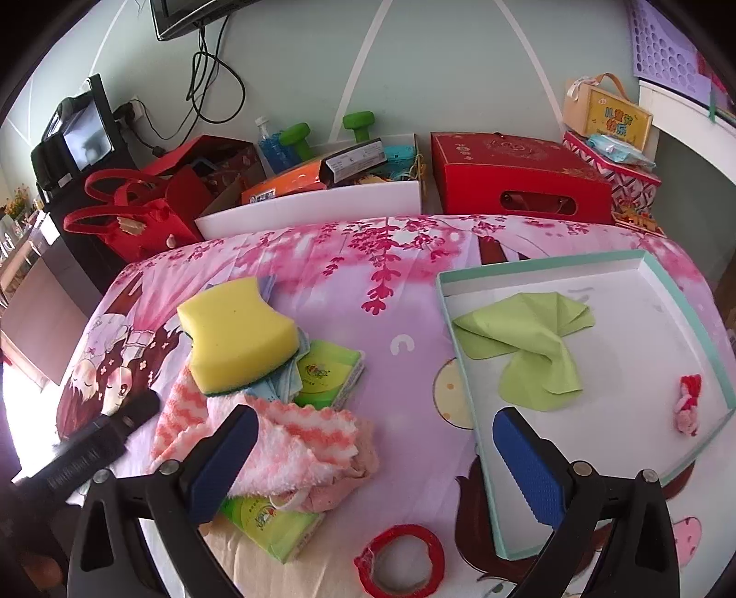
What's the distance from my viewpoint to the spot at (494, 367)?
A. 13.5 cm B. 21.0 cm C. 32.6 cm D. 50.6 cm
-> B.
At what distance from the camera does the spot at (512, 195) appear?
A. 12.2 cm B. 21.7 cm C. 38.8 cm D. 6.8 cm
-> C.
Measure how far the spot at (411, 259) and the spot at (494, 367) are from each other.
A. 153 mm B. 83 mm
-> A.
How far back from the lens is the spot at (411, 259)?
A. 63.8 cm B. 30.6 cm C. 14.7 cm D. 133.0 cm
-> B.
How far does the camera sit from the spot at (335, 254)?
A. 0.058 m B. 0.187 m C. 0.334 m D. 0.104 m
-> C.
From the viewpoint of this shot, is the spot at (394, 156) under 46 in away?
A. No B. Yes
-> B.
